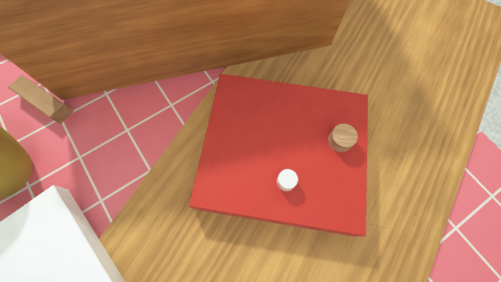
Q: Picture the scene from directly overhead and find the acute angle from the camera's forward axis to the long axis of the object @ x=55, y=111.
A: Roughly 58°.
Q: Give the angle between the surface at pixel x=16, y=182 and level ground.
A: Roughly 73°.
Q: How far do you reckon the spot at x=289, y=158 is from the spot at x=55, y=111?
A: Roughly 0.23 m.
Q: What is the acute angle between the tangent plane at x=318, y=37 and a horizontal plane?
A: Roughly 90°.
